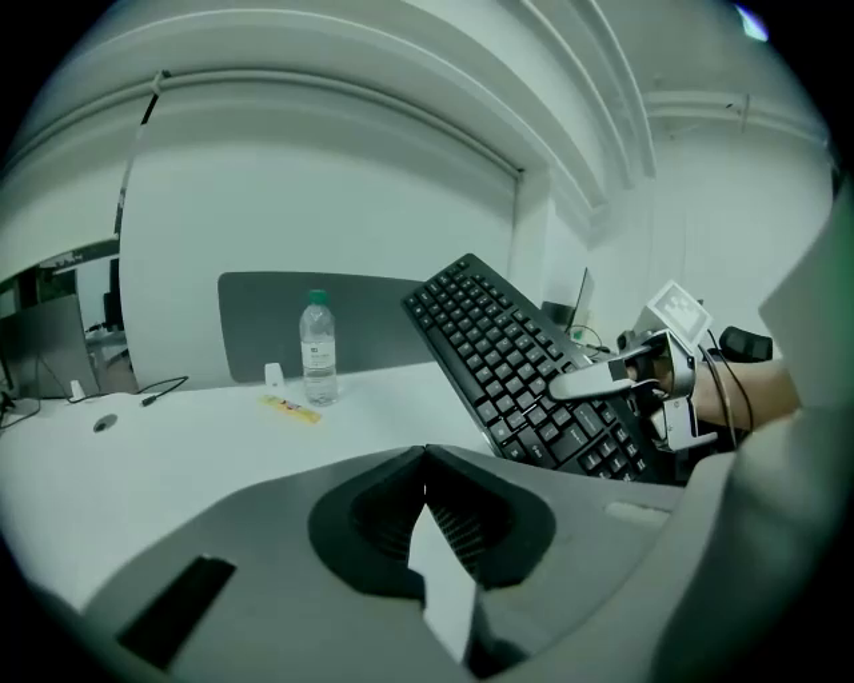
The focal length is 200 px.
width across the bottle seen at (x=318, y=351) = 0.060 m
